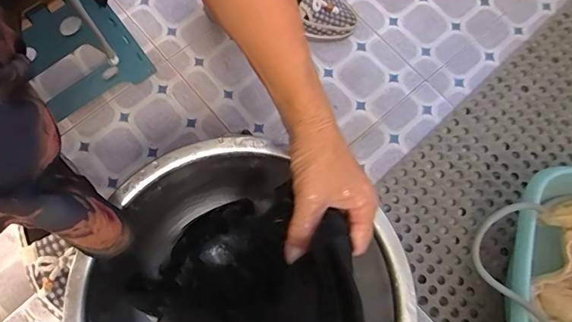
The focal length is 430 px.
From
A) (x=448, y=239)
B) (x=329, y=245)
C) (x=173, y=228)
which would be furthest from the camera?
(x=448, y=239)

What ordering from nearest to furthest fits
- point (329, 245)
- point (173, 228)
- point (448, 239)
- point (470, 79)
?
point (329, 245) → point (173, 228) → point (448, 239) → point (470, 79)

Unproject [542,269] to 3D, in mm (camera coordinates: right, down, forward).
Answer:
(333, 141, 596)

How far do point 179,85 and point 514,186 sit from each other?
1.791 ft

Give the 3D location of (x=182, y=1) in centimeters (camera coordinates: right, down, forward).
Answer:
(-18.0, -27.5, 72.3)

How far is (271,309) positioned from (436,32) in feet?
2.014

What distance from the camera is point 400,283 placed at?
0.436m

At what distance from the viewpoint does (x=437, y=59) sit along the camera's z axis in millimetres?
741

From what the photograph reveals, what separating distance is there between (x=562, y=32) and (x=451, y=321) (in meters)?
0.534

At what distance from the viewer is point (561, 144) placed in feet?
2.365

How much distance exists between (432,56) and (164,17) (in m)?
0.456

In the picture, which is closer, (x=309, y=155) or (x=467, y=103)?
(x=309, y=155)

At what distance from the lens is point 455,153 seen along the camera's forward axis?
0.696 meters

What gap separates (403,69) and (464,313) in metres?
0.383

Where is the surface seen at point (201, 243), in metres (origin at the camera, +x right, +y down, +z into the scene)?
(-0.103, 0.099, 0.511)

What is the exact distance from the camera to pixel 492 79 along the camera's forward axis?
0.732 meters

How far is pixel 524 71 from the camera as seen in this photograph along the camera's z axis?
75.2 centimetres

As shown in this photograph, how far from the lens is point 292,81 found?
0.350 meters

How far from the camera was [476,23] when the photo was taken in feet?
2.523

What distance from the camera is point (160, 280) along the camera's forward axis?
1.574 feet

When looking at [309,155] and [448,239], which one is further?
[448,239]

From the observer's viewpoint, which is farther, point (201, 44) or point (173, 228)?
point (201, 44)

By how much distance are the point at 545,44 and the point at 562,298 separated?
0.437 m
